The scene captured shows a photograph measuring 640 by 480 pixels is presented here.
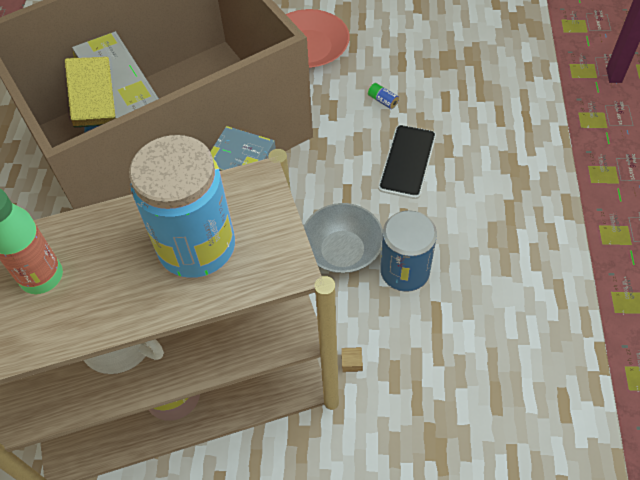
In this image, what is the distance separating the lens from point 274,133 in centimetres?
119.2

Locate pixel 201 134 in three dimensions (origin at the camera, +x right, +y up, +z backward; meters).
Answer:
(-0.175, 0.156, -1.098)

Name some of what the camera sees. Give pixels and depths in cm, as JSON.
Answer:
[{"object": "bowl", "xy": [344, 237], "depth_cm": 114.1}, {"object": "sponge", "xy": [90, 91], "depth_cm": 110.9}]

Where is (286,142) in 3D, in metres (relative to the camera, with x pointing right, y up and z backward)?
(-0.055, 0.161, -1.227)

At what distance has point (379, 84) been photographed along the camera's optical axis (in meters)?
1.319

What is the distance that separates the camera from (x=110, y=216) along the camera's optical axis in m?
0.784

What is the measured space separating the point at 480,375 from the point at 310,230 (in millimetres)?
327

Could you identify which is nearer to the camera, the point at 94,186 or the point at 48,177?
the point at 94,186

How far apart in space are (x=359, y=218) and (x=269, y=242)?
39.6cm

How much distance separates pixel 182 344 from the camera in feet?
2.867

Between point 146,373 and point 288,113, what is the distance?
500 mm

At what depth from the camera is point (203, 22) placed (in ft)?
4.348

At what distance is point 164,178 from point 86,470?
19.63 inches

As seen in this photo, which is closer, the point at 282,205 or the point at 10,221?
the point at 10,221

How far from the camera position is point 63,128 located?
4.210ft

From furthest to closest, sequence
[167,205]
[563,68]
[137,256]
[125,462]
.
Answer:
[563,68] > [125,462] > [137,256] > [167,205]

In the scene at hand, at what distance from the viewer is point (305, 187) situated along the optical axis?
3.939ft

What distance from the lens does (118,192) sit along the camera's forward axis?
1.088 m
